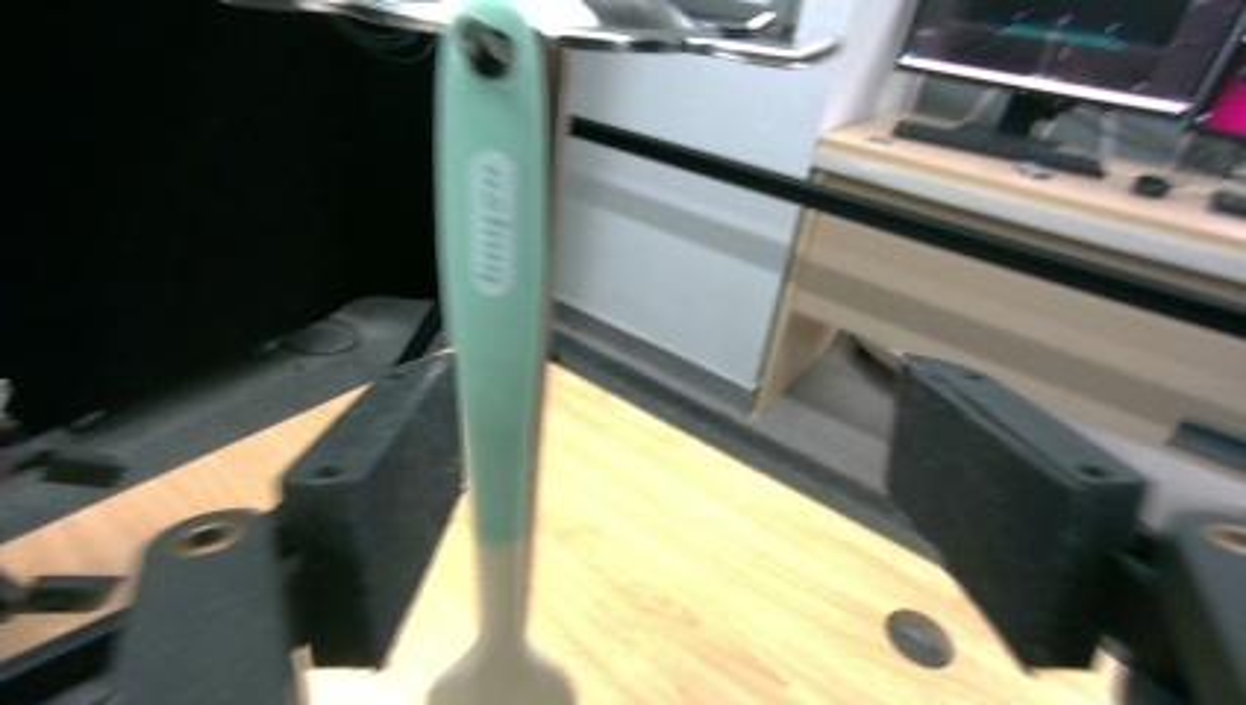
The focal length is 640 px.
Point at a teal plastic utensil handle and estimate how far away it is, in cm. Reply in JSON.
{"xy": [492, 107], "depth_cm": 9.9}
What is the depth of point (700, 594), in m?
0.49
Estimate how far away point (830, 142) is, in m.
1.37
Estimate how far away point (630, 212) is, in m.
1.74
